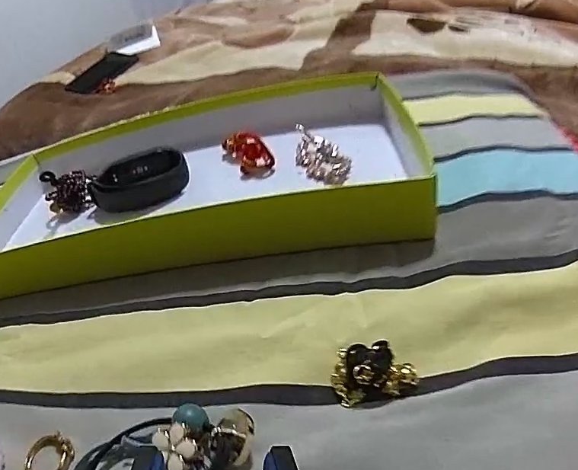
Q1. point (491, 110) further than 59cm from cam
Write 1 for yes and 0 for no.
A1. 0

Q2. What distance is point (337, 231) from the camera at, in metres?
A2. Close to 0.21m.

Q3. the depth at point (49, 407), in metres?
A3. I'd say 0.16m.

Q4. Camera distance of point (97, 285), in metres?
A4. About 0.23m from the camera.

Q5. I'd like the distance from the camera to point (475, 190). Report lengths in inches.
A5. Roughly 9in.

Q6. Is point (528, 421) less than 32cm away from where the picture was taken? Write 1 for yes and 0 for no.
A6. 1

